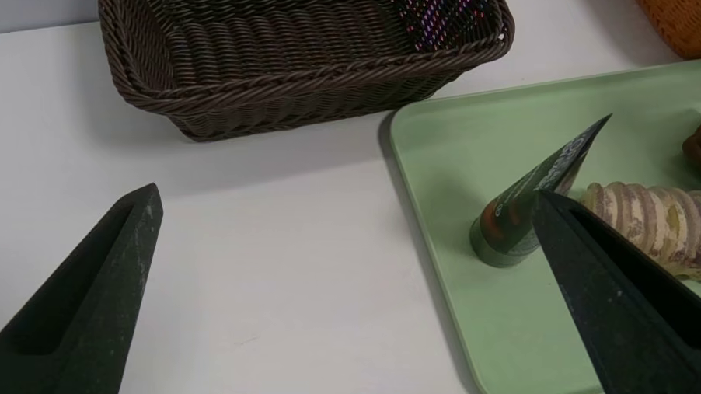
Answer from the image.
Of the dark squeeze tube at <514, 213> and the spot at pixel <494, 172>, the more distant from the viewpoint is the spot at pixel <494, 172>.
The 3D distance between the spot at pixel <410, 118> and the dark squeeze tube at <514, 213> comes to 6.2 in.
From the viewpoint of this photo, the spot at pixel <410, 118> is 18.0 in away.
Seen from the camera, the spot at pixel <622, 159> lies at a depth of 18.3 in.
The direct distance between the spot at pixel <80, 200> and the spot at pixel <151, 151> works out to 2.7 in.
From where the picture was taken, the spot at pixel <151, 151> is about 16.3 in away.
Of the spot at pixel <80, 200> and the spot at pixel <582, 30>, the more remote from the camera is the spot at pixel <582, 30>.
